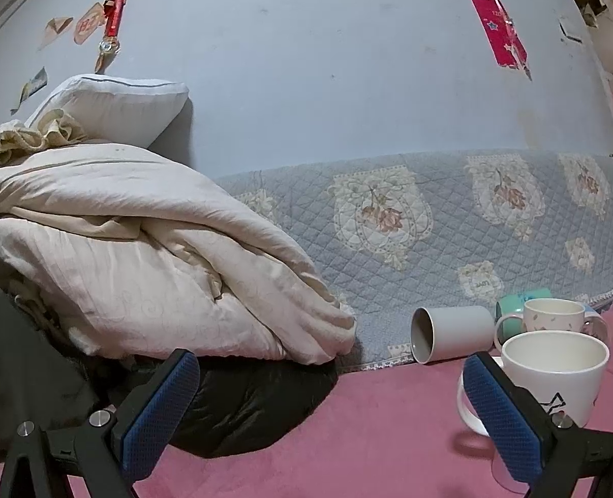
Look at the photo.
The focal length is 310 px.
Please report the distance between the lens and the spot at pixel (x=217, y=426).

0.24 m

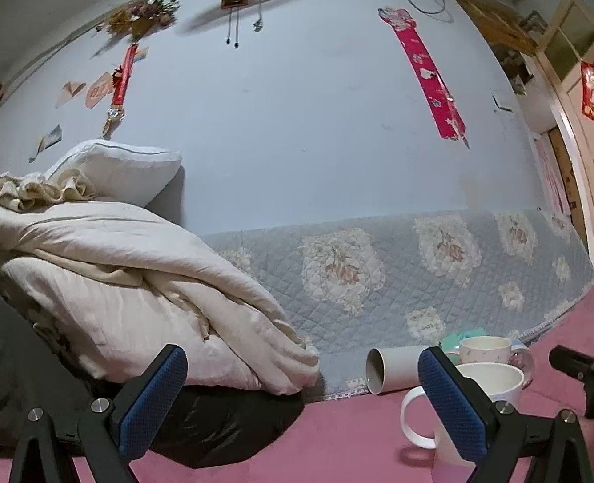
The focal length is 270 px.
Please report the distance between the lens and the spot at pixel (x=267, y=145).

0.77 m

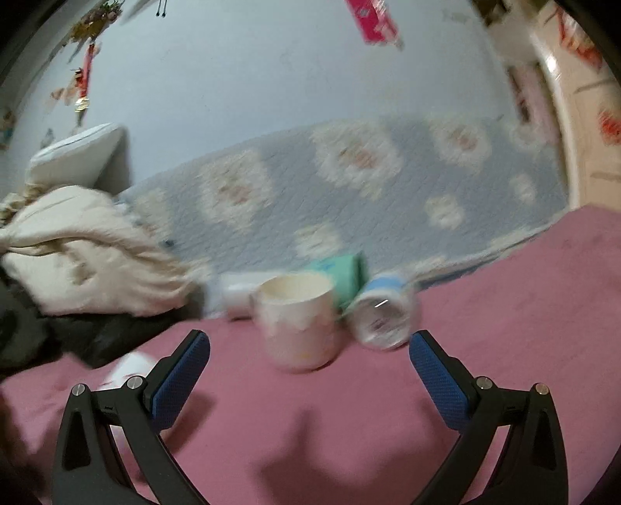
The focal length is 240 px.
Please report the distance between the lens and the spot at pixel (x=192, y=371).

0.09 m

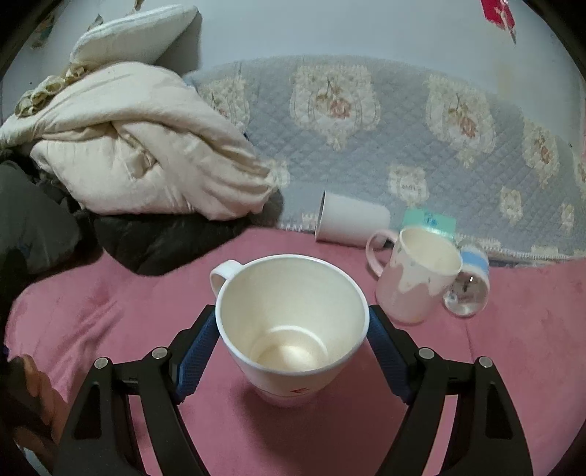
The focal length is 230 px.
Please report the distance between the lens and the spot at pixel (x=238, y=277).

0.12 m

